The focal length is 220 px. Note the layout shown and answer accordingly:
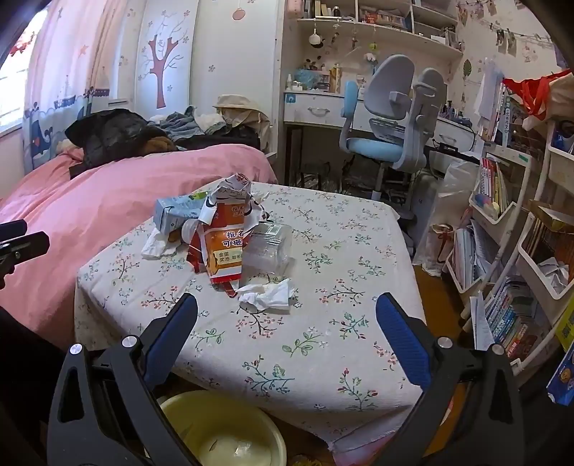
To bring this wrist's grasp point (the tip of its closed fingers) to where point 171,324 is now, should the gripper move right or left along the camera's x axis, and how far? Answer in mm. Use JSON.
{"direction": "left", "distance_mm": 50}

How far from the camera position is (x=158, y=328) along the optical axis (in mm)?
74

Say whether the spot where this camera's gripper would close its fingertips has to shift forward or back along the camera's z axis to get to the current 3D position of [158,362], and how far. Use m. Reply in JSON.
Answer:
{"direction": "back", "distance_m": 0.066}

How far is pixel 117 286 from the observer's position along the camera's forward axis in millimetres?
229

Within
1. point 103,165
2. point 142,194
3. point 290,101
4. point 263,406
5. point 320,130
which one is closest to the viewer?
point 263,406

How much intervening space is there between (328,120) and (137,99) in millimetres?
1558

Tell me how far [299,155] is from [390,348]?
1700 mm

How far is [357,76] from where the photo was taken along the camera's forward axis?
134.8 centimetres

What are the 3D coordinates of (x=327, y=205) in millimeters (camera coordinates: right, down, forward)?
(97, -64, 504)

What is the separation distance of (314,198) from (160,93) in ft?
5.13

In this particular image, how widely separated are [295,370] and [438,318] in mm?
853

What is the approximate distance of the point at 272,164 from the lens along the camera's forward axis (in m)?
1.23

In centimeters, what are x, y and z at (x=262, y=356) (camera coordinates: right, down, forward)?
(-2.1, 11.3, 18.0)

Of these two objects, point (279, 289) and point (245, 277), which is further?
point (245, 277)

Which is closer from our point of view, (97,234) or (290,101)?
(97,234)

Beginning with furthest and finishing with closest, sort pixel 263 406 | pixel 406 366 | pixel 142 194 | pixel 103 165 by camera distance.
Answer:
pixel 103 165
pixel 142 194
pixel 263 406
pixel 406 366

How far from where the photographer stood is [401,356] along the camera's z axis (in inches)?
2.89

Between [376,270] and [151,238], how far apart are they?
1.145ft

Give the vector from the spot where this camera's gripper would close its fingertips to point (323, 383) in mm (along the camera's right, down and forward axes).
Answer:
(32, 93, 28)

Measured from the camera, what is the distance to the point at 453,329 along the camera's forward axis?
0.64 meters

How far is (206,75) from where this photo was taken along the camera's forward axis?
1.12 meters

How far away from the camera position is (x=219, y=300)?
0.24 m

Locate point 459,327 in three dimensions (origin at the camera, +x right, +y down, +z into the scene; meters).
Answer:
(0.715, 0.387, 0.634)

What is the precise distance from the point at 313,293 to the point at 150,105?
1.85 meters

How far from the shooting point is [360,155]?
3.030ft

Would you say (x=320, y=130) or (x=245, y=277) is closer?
(x=245, y=277)

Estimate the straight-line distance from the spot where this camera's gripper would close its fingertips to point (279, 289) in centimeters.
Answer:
11.1
